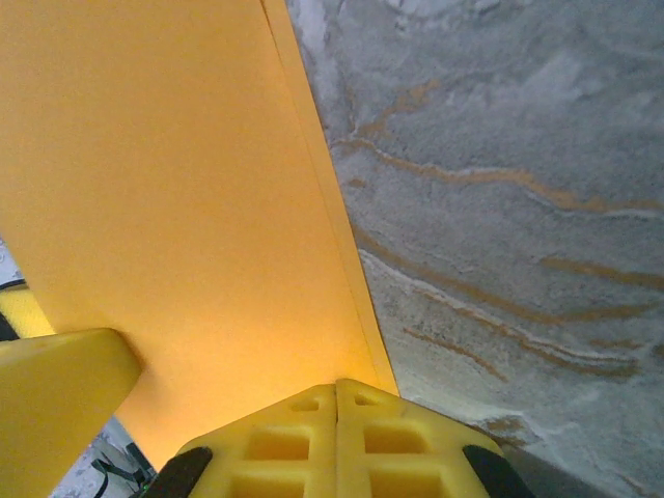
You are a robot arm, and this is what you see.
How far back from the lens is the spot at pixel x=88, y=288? 12.7 cm.
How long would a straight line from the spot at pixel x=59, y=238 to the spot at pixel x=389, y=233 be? 10.8 cm.
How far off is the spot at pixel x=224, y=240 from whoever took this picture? 8.8 cm.
